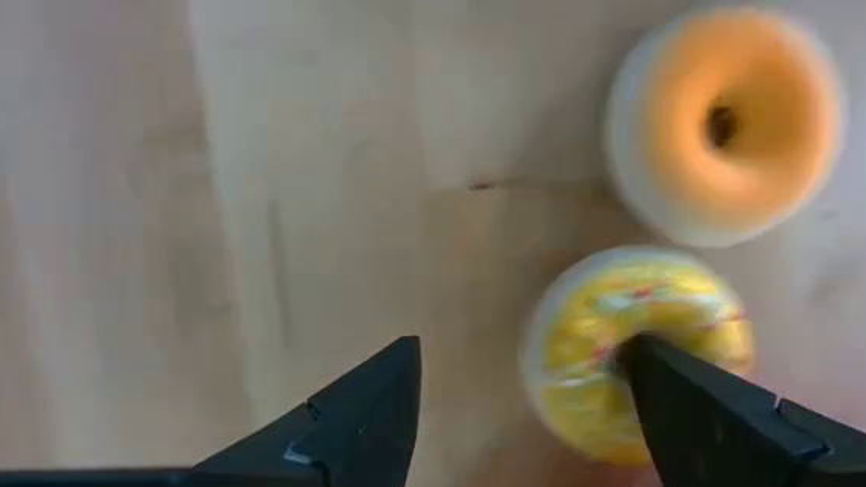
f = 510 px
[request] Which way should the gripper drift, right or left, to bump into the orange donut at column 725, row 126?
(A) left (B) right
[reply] B
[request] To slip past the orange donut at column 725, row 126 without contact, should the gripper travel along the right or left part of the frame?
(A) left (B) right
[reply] A
